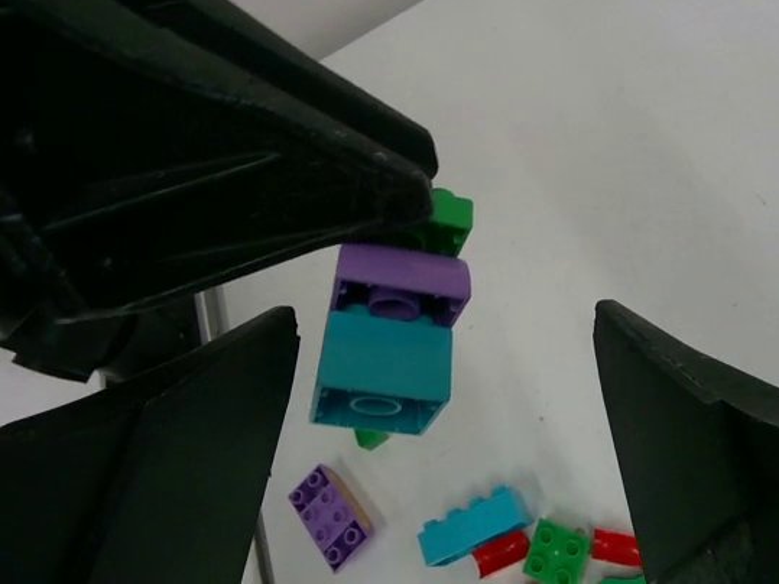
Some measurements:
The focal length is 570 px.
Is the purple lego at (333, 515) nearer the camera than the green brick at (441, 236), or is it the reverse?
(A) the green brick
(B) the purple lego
A
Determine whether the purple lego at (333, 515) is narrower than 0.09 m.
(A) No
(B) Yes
B
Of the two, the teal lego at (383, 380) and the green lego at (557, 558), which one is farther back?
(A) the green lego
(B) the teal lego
A
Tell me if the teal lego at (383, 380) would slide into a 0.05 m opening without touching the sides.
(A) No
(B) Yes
B
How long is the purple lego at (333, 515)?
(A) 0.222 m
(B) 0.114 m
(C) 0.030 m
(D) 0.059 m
D
